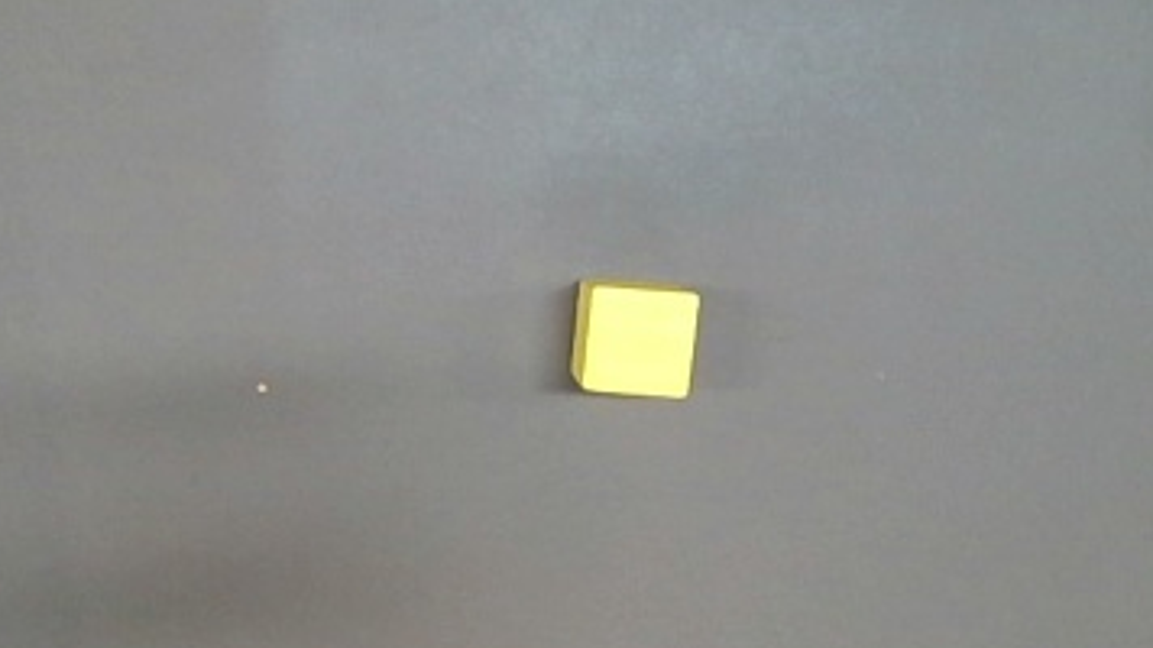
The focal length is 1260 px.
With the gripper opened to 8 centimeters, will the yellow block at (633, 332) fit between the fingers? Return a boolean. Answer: true
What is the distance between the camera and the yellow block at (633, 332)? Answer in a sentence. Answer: From where the picture was taken, the yellow block at (633, 332) is about 22.7 inches away.
